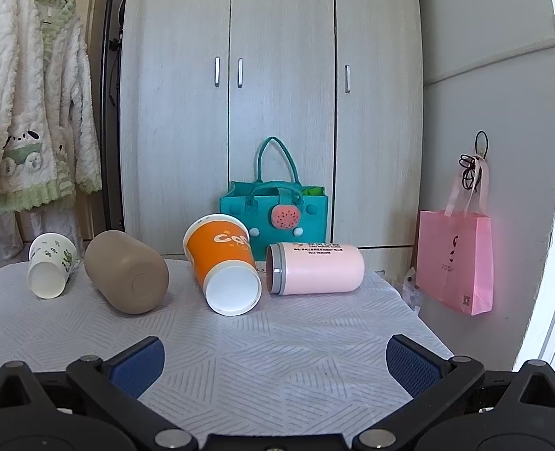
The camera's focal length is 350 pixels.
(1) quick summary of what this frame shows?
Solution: A gripper's view of several cups lying on their sides on a light surface, with bags, hanging clothes and a pale wardrobe behind.
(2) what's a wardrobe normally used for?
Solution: It's used for storing clothes.
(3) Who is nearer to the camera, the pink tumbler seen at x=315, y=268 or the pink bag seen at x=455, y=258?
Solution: The pink tumbler
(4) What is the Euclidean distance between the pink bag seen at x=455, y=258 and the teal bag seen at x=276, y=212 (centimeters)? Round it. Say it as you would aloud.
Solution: Fifty-two centimetres
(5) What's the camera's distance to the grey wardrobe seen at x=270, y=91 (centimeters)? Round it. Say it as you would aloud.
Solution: One hundred six centimetres
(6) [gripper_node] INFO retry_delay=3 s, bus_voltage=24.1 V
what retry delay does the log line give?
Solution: 3 s
